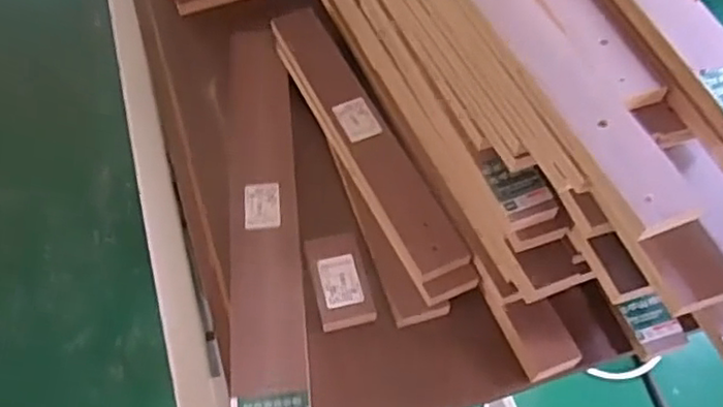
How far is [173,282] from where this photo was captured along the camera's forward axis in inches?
31.14

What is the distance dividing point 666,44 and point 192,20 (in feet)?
2.193

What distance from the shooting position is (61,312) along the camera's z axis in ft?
5.030

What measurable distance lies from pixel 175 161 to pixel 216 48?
19.4 centimetres

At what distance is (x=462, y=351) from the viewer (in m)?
0.709

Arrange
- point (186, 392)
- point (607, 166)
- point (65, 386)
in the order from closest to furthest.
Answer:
point (607, 166)
point (186, 392)
point (65, 386)

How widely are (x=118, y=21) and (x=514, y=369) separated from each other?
79.0 centimetres

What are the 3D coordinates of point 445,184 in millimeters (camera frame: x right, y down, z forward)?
(94, -21, 764)

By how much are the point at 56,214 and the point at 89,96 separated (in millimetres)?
321

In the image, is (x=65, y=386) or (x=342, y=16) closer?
(x=342, y=16)

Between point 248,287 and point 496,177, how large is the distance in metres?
0.290

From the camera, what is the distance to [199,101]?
90.1 centimetres

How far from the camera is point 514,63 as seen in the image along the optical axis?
21.94 inches

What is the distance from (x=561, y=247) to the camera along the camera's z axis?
658mm

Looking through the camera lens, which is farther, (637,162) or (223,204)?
(223,204)

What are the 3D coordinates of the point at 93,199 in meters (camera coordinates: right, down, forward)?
(-0.683, -0.009, 1.691)

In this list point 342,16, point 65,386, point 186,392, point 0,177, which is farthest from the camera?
point 0,177

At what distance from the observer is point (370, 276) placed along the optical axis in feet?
2.457

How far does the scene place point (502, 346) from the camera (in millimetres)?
704

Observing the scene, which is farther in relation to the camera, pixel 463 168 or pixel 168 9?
pixel 168 9

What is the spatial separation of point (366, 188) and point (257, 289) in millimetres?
174

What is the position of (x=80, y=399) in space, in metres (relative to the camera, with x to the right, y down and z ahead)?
(-0.629, 0.437, 1.461)

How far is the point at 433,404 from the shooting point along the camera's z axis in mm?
690
